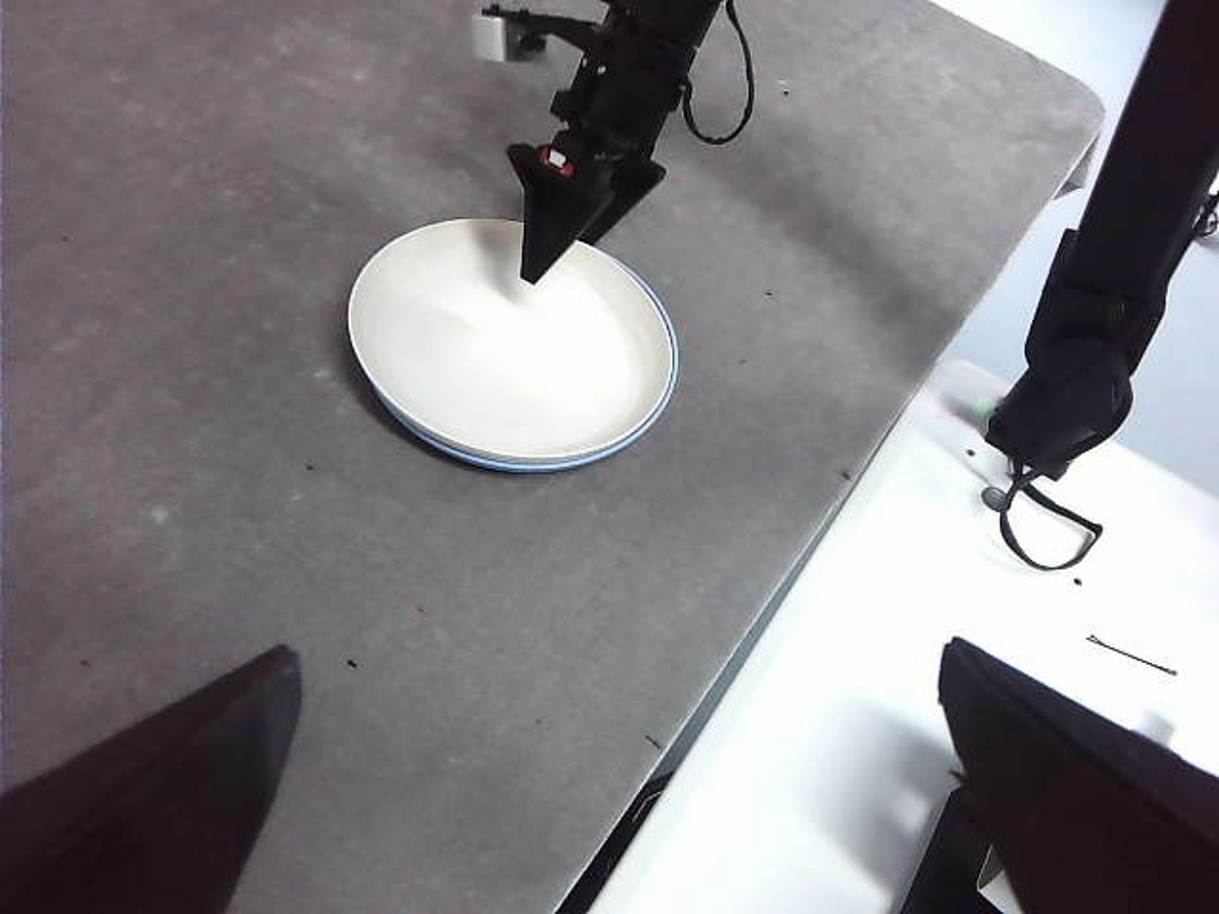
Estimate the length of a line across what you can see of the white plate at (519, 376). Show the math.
True size ≈ 20.8 cm
Opposite edges: (350, 297), (667, 396)
Apparent size = √((667 − 350)² + (396 − 297)²) = 332 px
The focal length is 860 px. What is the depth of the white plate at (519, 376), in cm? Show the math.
Distance from the camera = focal length × true size ÷ apparent size = 860 × 20.8 ÷ 332 = 53.9 cm
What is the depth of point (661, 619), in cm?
48.5
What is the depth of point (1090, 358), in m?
0.50
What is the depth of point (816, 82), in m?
0.81
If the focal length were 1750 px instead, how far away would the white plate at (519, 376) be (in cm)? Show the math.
Distance from the camera = focal length × true size ÷ apparent size = 1750 × 20.8 ÷ 332 = 109.6 cm
